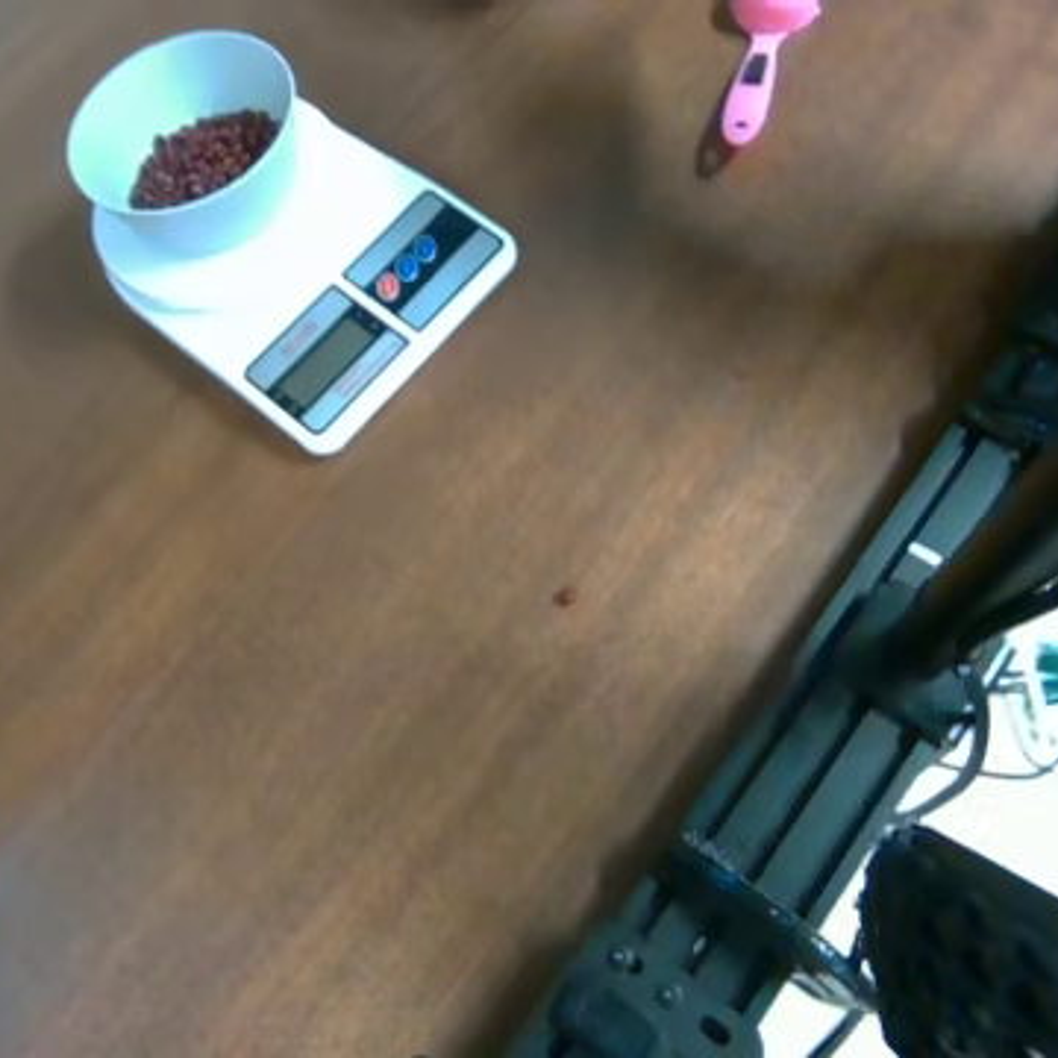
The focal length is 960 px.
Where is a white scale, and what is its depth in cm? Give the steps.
Position in the image: (307, 312)
Opposite edges: (203, 363), (375, 150)
Size in the image = sqrt((375 - 203)**2 + (363 - 150)**2) = 274 px
True size ~ 15.2 cm
Distance = focal length * true size / size in the image = 960 * 15.2 / 274 = 53.3 cm
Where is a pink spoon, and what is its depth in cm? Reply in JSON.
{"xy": [750, 86], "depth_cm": 51.0}
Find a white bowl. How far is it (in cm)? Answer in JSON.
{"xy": [204, 74], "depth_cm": 50.5}
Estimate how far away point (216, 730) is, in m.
0.431
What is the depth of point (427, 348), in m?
0.477
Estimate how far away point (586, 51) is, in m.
0.557
